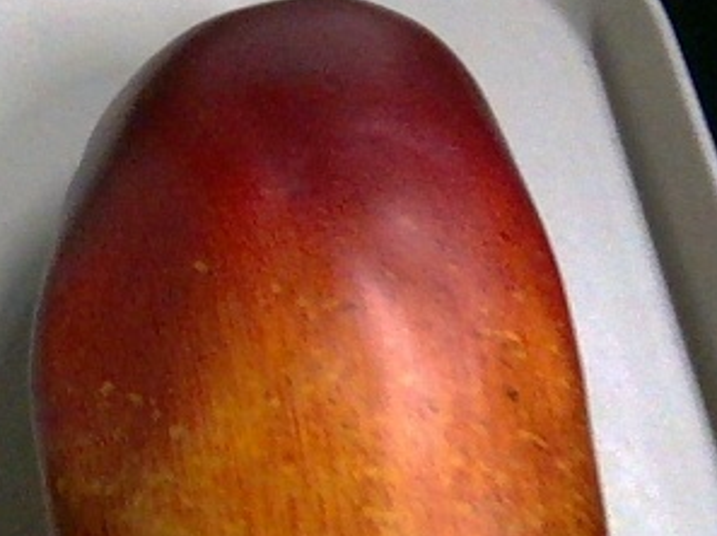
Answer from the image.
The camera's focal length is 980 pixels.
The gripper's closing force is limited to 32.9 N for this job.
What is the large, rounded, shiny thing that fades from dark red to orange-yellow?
A fruit, likely a mango.

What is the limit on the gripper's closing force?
32.9 N

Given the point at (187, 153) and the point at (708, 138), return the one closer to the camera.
I'd say the point at (187, 153).

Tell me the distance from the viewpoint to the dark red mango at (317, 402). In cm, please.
Depth: 8.4 cm.

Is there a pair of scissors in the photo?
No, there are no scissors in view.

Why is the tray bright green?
The tray isn't green; it is a pale off-white or grey colour.

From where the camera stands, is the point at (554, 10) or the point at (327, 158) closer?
The nearer one is the point at (327, 158).

